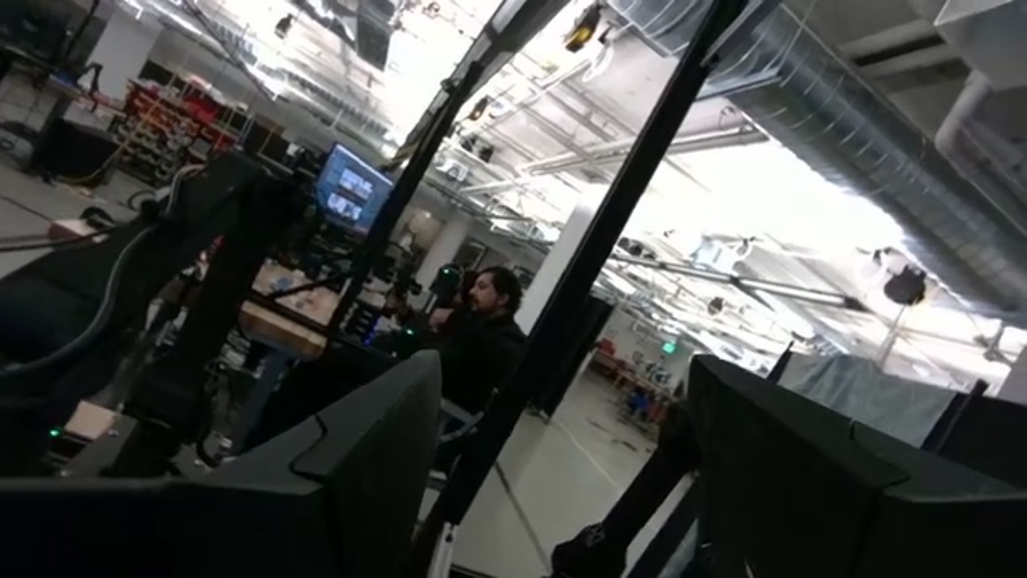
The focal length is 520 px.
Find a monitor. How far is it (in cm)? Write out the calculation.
Pixel: (355, 187)
Edges: (332, 220), (366, 162)
Size in pixels = √((366 - 332)² + (220 - 162)²) = 67 px
True size ≈ 40.0 cm
Distance from the camera = focal length · true size / size in pixels = 520 · 40.0 / 67 = 310.4 cm
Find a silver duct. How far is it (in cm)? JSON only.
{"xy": [822, 111], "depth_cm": 247.2}
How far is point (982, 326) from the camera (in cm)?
360.4
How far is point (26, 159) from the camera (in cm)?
426.0
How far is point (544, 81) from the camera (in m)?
4.00
